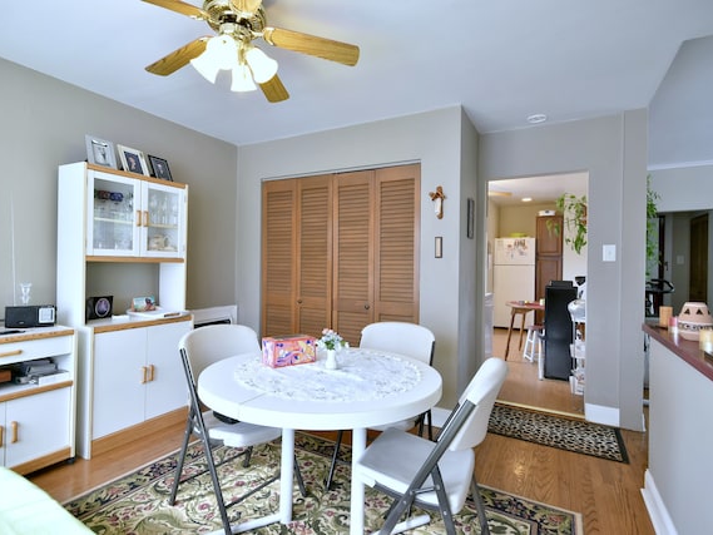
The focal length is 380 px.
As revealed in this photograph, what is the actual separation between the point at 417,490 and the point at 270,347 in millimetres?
939

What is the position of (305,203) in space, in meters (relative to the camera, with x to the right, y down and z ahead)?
(-0.49, -0.61, 3.63)

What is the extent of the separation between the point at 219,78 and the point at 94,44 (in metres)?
0.70

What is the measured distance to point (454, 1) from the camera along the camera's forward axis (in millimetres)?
1759

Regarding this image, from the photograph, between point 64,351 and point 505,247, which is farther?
point 505,247

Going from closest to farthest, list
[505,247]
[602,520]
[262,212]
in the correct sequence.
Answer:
1. [602,520]
2. [262,212]
3. [505,247]

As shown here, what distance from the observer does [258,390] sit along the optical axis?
1.51m

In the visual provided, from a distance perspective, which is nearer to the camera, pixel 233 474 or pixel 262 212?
pixel 233 474

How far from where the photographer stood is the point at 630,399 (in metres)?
2.96

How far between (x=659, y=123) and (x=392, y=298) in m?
3.03

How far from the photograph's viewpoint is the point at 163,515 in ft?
6.02

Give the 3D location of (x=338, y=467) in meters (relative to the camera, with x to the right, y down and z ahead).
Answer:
(-0.11, 1.23, 2.32)

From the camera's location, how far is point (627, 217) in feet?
9.73

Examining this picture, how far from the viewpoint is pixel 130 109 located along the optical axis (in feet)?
9.88

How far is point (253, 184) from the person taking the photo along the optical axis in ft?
12.8

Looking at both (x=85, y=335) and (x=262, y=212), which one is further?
(x=262, y=212)

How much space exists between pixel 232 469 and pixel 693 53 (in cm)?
377

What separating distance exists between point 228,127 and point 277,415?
2.93 m

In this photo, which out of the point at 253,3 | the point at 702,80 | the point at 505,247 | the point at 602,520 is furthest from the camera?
the point at 505,247

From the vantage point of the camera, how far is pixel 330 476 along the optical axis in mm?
2098

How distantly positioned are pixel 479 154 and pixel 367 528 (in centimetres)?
307

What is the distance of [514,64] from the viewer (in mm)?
2313

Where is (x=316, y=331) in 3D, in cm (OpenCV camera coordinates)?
(-38, 61, 360)
